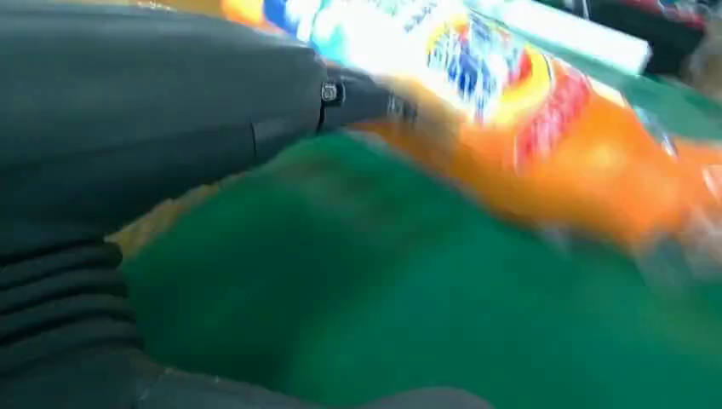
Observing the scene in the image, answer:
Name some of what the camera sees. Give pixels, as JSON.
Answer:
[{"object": "bottle", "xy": [528, 111]}]

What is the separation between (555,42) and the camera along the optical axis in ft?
2.212
